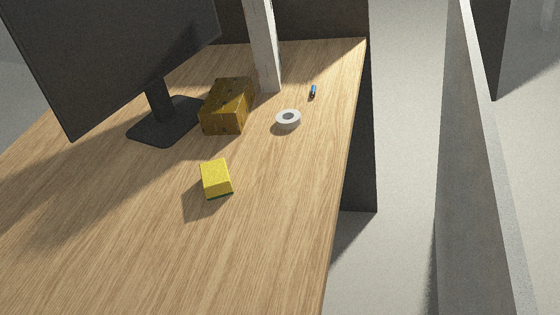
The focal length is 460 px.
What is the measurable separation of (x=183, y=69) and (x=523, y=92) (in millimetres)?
1906

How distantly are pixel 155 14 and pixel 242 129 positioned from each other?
35.7 centimetres

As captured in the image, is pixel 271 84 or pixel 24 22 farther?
pixel 271 84

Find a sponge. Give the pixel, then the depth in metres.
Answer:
(215, 179), 1.000 metres

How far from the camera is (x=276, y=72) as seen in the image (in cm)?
128.1

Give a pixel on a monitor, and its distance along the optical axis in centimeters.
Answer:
[112, 59], 107.6 centimeters

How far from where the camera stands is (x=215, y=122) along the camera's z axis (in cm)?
117.1

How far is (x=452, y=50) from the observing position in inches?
47.60

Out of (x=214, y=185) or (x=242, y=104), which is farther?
(x=242, y=104)

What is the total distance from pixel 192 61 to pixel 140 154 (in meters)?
0.494

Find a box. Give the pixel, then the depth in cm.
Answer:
(227, 106), 117.1 cm

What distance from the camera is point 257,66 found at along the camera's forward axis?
1.270 metres

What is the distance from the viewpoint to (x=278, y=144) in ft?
3.695

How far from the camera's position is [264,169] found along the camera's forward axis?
1059 millimetres

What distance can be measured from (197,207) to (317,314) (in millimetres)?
373

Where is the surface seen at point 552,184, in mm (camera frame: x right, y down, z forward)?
(1159, 116, 1968)

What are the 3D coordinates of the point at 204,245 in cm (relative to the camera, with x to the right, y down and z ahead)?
(-14.9, 17.2, 90.9)

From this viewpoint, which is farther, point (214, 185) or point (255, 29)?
point (255, 29)

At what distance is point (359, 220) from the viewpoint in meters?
1.987

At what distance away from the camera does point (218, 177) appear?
1004 mm
